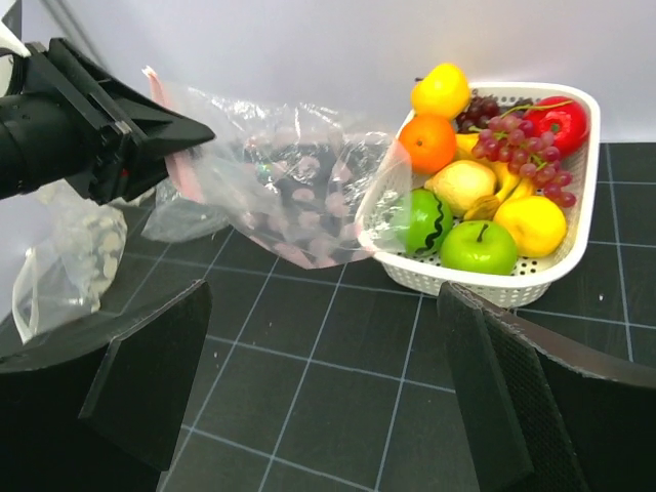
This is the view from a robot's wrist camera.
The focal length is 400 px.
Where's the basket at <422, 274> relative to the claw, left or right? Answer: right
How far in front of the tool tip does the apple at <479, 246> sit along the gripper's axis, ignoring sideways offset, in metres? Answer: 0.187 metres
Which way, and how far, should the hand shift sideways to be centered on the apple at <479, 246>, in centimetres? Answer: right: 15.8 centimetres
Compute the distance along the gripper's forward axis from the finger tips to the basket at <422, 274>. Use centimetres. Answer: 15.4 centimetres
